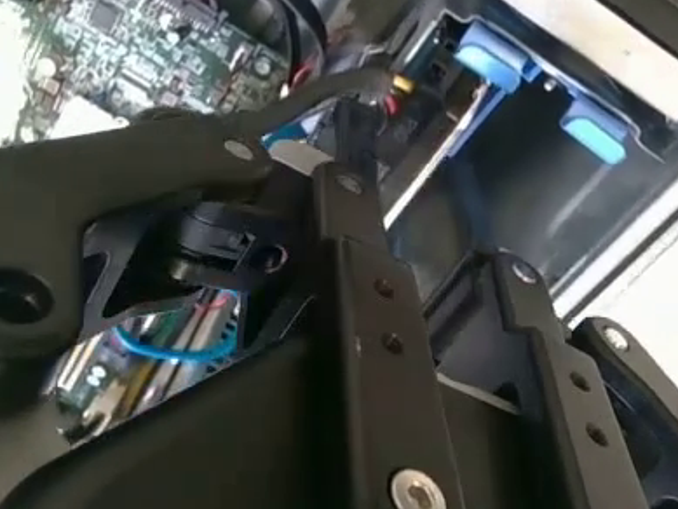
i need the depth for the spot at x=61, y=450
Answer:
around 2.8 inches
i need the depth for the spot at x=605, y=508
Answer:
around 3.0 inches
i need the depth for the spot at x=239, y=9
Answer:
around 11.9 inches
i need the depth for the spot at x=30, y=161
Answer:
around 3.4 inches
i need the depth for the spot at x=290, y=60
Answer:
around 11.9 inches
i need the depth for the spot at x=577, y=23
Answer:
around 5.5 inches
